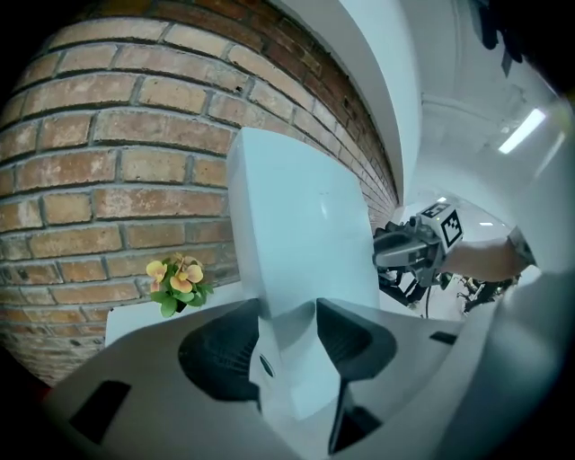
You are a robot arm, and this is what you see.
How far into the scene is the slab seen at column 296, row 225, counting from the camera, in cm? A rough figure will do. about 11 cm
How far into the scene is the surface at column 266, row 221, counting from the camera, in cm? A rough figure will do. about 10 cm
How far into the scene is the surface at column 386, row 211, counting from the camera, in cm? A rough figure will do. about 171 cm
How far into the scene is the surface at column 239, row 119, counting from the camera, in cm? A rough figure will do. about 21 cm
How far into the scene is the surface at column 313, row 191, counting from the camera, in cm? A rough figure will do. about 12 cm
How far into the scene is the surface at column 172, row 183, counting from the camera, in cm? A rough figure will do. about 18 cm
